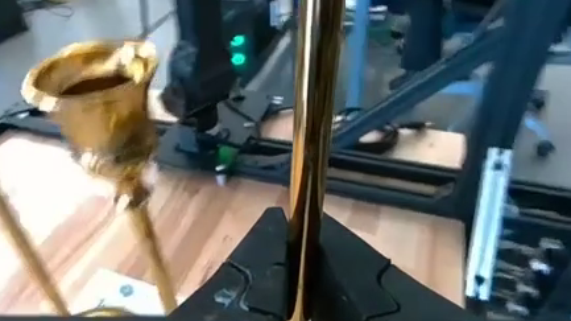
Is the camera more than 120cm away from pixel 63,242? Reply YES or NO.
NO.
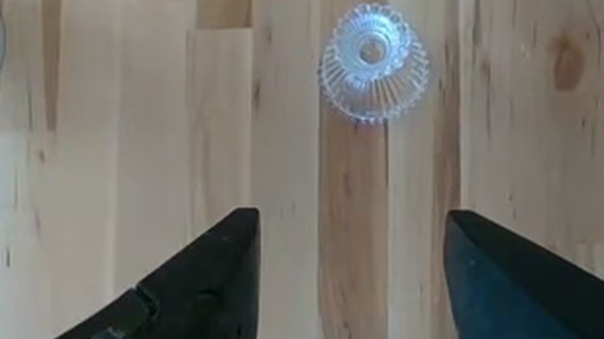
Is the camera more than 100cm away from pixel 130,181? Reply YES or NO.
NO.
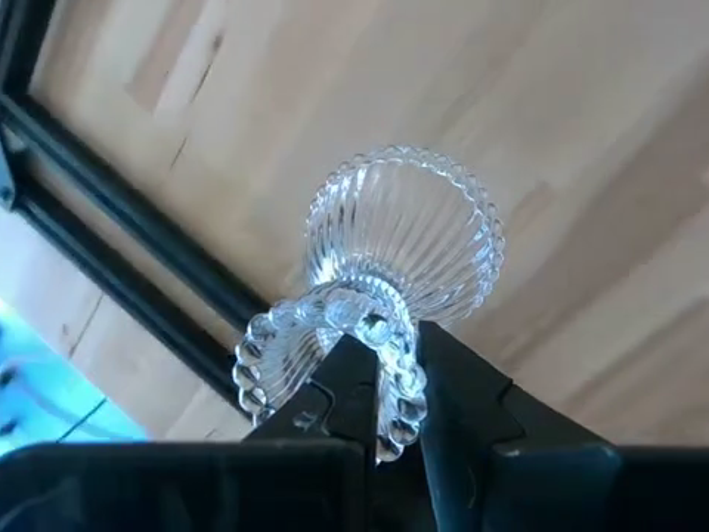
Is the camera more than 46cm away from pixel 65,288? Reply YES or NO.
NO.
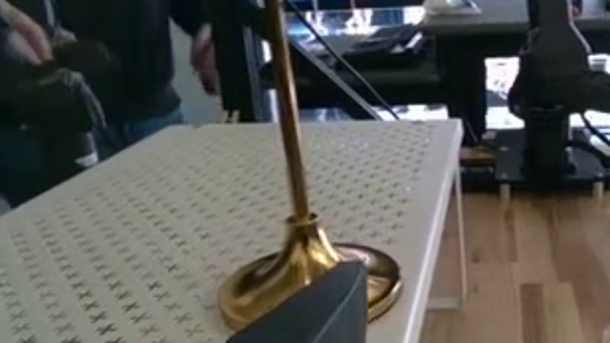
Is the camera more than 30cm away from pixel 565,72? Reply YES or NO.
YES.
